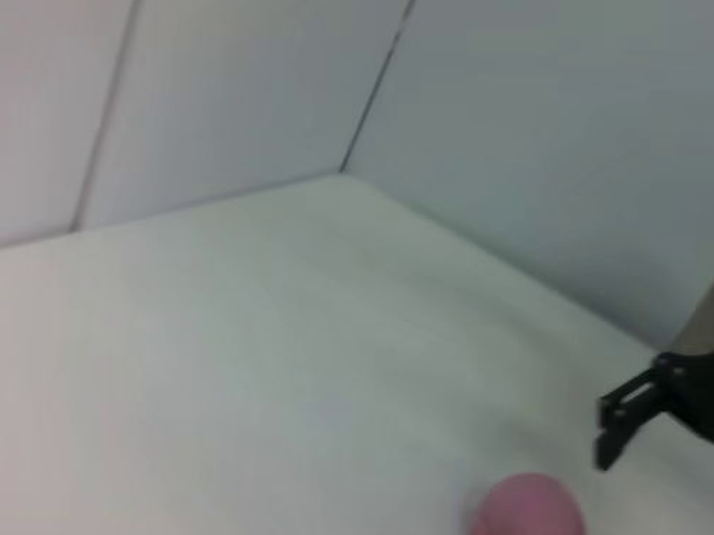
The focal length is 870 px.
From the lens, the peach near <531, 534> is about 45.4 cm away.
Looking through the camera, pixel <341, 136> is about 92.0 cm away.
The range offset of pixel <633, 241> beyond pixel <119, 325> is 32.1 cm.
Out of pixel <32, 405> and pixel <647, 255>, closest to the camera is pixel <32, 405>.
